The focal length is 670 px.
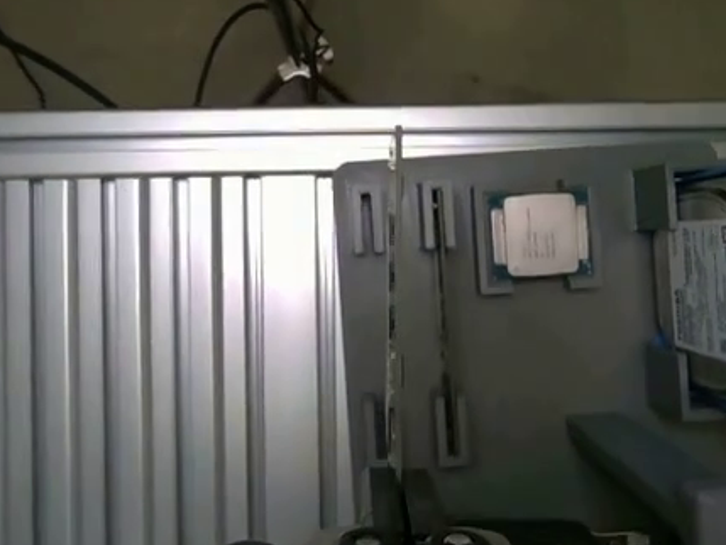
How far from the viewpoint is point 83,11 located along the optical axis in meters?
1.170

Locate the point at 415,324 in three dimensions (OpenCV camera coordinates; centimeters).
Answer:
(2.8, 2.7, 35.5)

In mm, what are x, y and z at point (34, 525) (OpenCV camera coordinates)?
(-180, 138, 364)

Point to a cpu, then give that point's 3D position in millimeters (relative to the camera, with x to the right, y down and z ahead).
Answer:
(539, 234), at (90, -20, 343)

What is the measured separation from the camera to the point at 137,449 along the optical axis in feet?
1.196

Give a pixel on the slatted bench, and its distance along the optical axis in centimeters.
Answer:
(109, 368), 36.7 centimeters

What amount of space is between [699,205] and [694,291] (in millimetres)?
40

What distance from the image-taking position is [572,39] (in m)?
1.191

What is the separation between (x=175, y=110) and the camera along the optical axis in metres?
0.359

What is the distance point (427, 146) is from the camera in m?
0.365

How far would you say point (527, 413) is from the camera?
1.175 feet

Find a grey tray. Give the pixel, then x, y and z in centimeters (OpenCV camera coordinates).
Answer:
(599, 368), at (12.5, 5.0, 35.8)

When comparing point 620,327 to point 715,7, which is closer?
point 620,327

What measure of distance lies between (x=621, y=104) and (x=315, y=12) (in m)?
0.925

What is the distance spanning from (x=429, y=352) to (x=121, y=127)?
207 mm

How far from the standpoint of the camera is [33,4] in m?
1.168

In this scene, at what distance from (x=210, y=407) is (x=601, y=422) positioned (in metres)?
0.205

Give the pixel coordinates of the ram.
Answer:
(393, 334)

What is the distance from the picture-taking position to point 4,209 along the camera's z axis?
361mm

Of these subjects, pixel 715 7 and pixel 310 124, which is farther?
pixel 715 7
